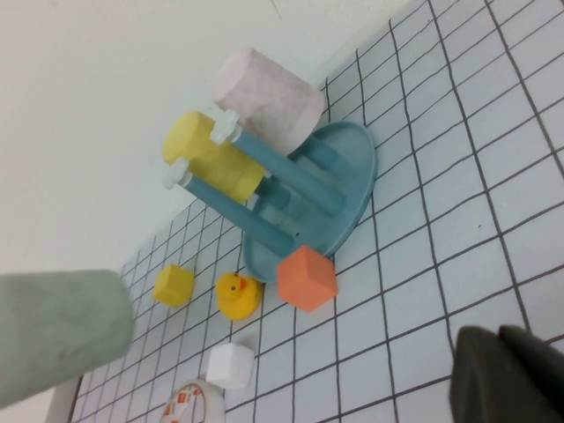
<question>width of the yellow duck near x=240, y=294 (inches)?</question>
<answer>1.6</answer>
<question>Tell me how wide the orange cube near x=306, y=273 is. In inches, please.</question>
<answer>2.0</answer>
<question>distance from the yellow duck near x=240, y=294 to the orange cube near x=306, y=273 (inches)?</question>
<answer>4.0</answer>
